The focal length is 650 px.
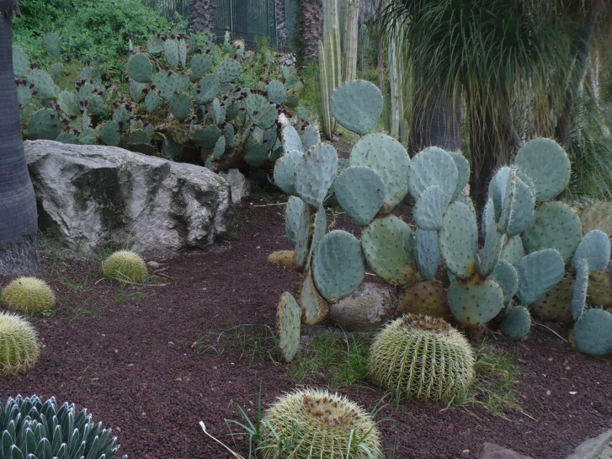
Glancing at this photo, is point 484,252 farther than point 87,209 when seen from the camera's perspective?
No

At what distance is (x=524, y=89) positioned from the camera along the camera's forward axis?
198 inches

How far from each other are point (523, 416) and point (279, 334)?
4.30 feet

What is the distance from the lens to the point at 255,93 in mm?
7120

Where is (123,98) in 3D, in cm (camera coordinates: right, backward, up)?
(-220, -786, 158)

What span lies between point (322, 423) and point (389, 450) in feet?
1.62

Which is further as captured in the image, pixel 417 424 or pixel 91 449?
pixel 417 424

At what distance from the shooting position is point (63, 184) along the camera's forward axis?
505 cm

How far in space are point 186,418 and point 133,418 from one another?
9.1 inches

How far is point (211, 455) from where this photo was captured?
268cm

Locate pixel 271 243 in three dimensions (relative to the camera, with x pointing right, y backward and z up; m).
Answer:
(-0.32, -5.97, -0.13)

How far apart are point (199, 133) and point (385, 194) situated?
2.89 m

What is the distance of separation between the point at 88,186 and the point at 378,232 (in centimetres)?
247

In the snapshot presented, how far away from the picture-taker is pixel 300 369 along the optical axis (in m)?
3.44

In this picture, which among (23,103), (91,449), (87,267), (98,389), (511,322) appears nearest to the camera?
(91,449)

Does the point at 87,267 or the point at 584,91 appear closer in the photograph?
the point at 87,267

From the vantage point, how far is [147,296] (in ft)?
14.6

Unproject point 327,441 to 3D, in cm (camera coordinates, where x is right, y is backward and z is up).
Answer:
(8, -250, -82)

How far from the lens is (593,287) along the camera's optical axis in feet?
13.8

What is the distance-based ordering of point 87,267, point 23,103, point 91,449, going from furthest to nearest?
point 23,103 > point 87,267 > point 91,449

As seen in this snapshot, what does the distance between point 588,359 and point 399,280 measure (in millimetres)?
1251

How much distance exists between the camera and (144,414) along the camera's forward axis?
115 inches

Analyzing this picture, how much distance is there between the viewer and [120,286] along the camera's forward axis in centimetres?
452
